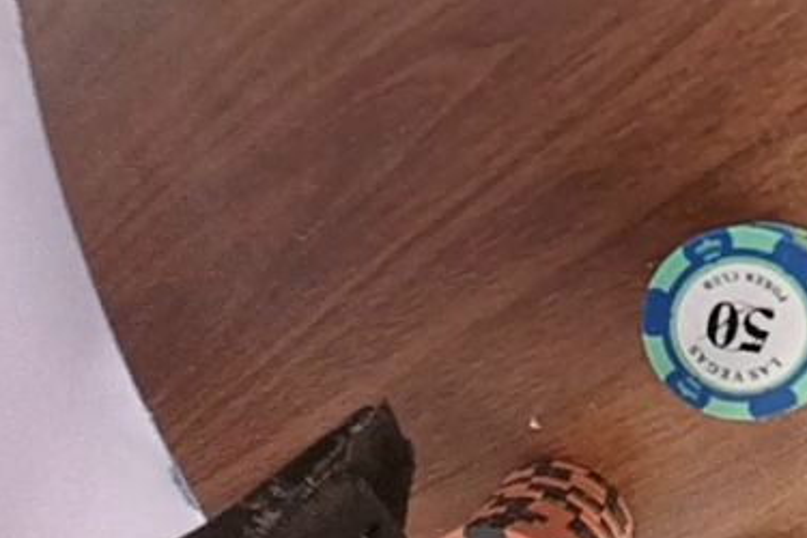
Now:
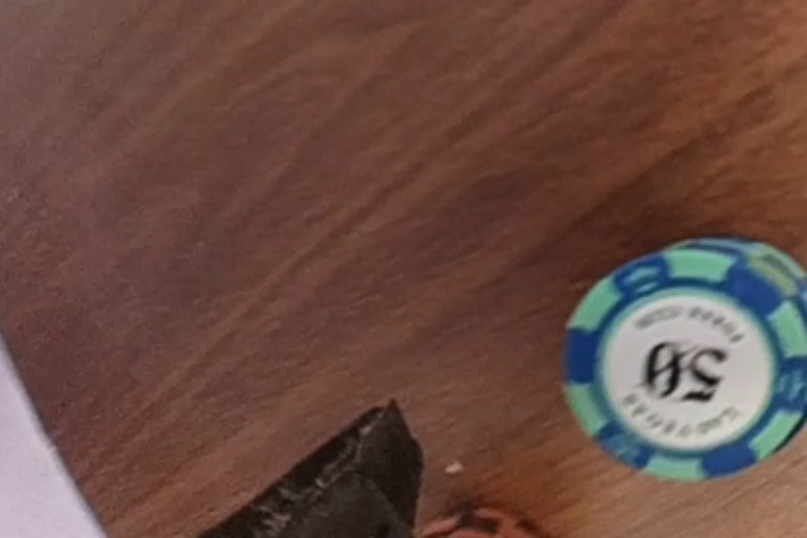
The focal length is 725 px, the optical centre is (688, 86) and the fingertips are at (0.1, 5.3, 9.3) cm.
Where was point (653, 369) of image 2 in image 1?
[714, 323]
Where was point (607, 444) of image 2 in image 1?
[675, 387]
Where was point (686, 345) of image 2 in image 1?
[742, 304]
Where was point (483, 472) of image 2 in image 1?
[559, 428]
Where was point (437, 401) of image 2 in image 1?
[523, 365]
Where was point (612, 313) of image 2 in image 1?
[683, 276]
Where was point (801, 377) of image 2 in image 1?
out of view
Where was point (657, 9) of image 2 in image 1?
[723, 35]
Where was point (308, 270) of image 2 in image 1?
[414, 250]
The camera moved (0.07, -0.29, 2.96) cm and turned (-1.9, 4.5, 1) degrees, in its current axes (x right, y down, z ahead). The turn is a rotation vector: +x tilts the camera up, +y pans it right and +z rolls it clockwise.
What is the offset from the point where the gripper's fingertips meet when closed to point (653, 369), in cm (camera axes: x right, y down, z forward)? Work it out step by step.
In image 1: (714, 323)
Lens distortion: small
Corrected for the turn = (714, 323) rotated by (1.9, -4.5, -1) degrees = (661, 297)
Shift in y = 297 − 369 = -72 px
Pixels from centre = 297 − 86 = 211 px
Depth = (focal length × move down − pixels from centre × move ahead) ÷ shift = (725 × (-0.29) − 211 × 2.96) ÷ (-72) = (-210.25 − 624.56) ÷ (-72) = -834.81 ÷ (-72) = 11.6 cm
Right of the camera ≈ -0.6 cm
Down from the camera ≈ 4.8 cm
From the fingertips = (right, down, depth) − fingertips = (-0.6, 4.8, 11.6) − (0.1, 5.3, 9.3) = (-0.7, -0.5, 2.3) cm
Would the fingertips close on that exact spot? no
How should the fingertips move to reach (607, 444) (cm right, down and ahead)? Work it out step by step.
In image 1: (675, 387)
Lens distortion: too large to triangulate
Depth by eye ≈ 10.9 cm
Right of the camera ≈ -1.3 cm
Down from the camera ≈ 5.9 cm
From the fingertips = (right, down, depth) − fingertips = (-1.3, 5.9, 10.9) − (0.1, 5.3, 9.3) = (-1.4, 0.6, 1.6) cm
Would the fingertips close on that exact spot? maybe
